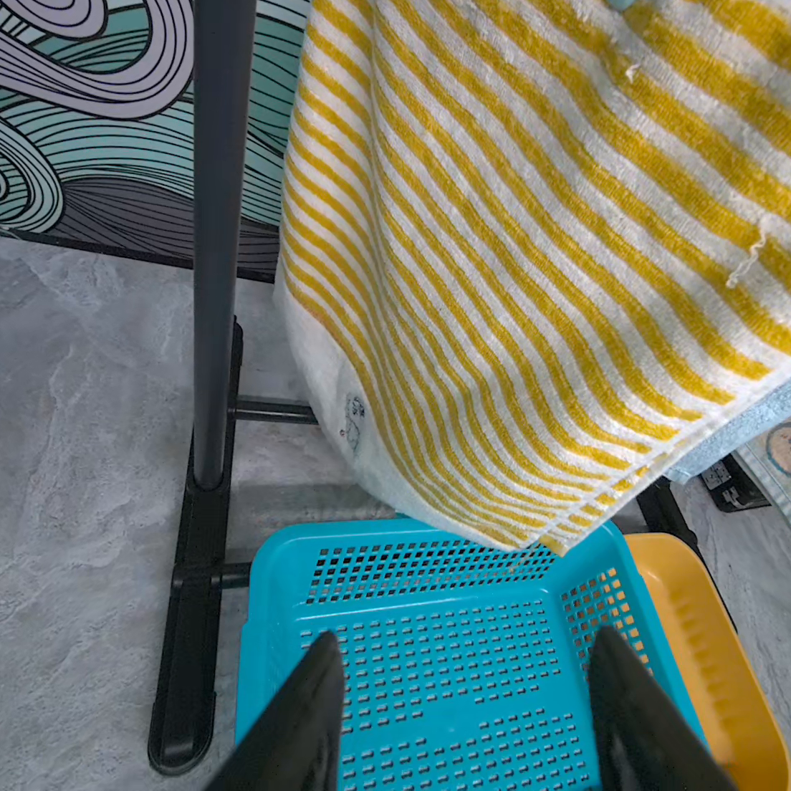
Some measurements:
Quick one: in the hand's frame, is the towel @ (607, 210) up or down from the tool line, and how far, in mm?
54 millimetres up
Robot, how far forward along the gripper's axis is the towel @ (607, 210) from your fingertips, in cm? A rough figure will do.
14 centimetres
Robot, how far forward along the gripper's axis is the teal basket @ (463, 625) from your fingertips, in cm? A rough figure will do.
26 centimetres
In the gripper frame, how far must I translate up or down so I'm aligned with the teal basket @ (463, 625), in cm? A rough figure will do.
34 centimetres down
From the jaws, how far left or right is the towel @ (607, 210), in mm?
56 millimetres to the right
